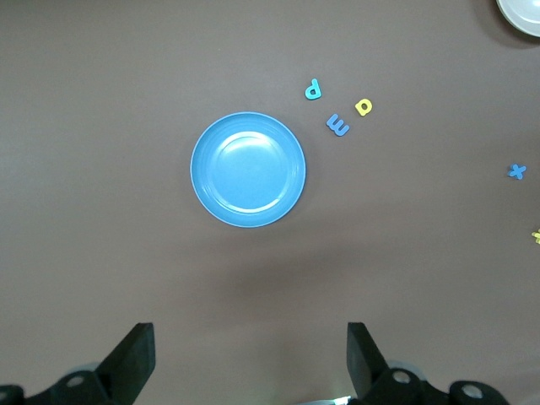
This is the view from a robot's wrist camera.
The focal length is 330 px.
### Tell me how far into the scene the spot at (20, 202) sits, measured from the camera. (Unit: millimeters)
roughly 597 mm

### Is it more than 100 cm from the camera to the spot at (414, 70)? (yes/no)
no

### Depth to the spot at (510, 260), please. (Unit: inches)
roughly 24.1 in

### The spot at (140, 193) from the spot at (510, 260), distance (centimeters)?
roughly 70.0 cm

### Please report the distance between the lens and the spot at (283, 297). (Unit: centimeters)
roughly 62.6 cm

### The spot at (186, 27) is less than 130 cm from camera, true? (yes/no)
yes

